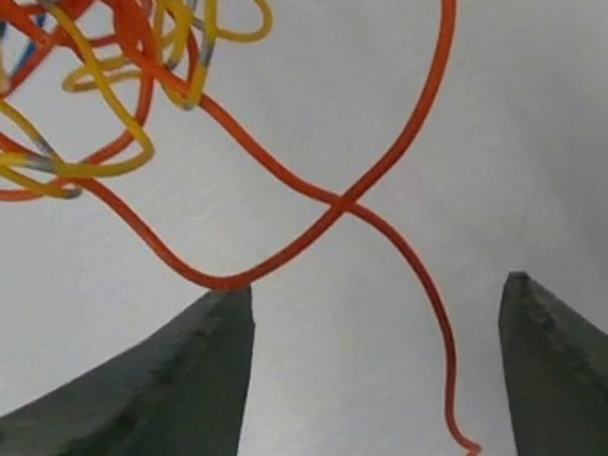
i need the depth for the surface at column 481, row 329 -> 21.7 centimetres
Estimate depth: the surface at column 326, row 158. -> 23.5 centimetres
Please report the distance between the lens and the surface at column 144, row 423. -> 8.5 centimetres
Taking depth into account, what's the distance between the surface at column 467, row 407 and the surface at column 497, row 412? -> 0.9 centimetres
